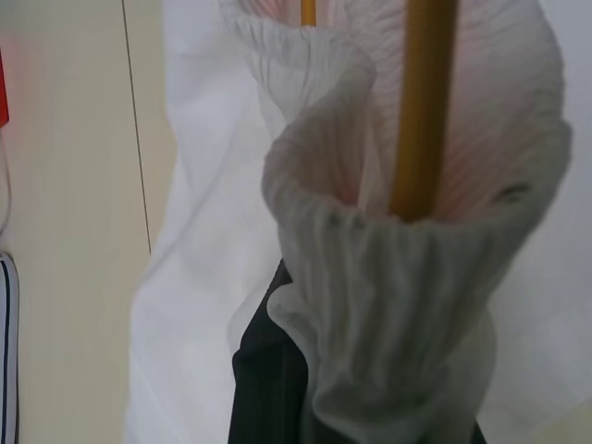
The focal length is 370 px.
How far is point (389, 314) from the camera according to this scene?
2.99 inches

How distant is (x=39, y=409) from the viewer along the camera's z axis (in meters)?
0.346

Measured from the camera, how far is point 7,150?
0.379 metres

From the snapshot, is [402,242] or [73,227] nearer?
[402,242]

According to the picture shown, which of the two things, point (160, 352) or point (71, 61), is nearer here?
point (160, 352)

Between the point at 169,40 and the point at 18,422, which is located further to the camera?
the point at 18,422

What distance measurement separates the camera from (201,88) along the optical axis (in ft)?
0.658

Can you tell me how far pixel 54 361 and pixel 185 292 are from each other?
22.6 centimetres

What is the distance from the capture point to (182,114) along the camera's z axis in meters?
0.222

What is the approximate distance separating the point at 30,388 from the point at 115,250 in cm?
20.9

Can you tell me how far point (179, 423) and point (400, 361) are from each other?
20.9 centimetres

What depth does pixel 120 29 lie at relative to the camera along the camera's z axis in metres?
0.266

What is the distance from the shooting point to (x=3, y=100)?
14.65 inches

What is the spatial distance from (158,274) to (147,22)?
173 millimetres

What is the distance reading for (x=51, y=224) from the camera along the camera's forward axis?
33.0 centimetres

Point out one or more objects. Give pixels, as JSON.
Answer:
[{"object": "yellow wire hanger", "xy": [423, 101]}]

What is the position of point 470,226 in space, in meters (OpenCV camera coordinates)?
(0.044, 0.000, 0.092)

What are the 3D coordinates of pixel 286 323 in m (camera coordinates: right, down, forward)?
(-0.002, 0.019, 0.071)
